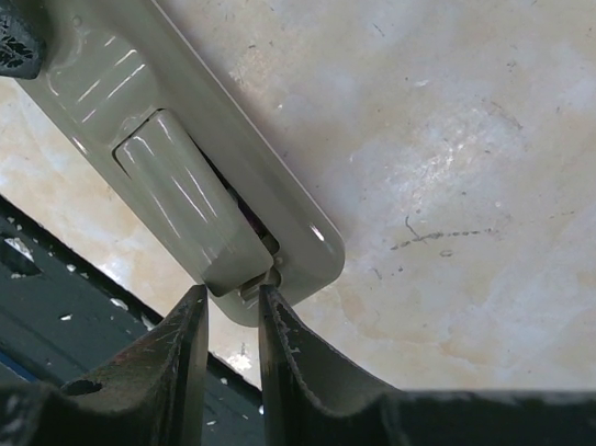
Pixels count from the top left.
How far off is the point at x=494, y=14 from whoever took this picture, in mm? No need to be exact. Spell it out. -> one hundred forty-one millimetres
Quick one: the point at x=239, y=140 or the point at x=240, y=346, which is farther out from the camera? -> the point at x=240, y=346
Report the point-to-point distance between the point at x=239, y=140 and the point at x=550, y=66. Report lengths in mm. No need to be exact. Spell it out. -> ninety-three millimetres
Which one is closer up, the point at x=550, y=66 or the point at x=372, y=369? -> the point at x=550, y=66
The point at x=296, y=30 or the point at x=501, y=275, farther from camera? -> the point at x=501, y=275
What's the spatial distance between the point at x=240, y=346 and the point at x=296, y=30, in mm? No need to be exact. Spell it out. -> one hundred twenty millimetres
